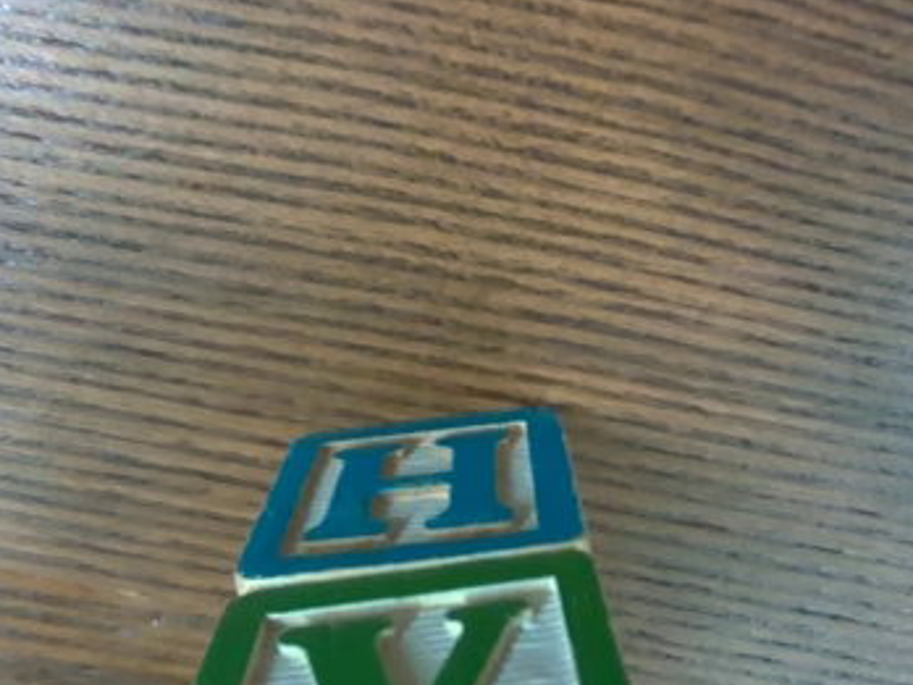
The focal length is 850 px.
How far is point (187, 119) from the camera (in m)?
0.085
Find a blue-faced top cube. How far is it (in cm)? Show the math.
Pixel: (423, 492)
Opposite edges: (262, 515), (571, 471)
Size in the image = sqrt((571 - 262)^2 + (515 - 471)^2) = 312 px
Actual size ≈ 2.9 cm
Depth = focal length * actual size / size in the image = 850 * 2.9 / 312 = 7.9 cm
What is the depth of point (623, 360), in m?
0.094
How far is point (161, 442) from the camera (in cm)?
9.8
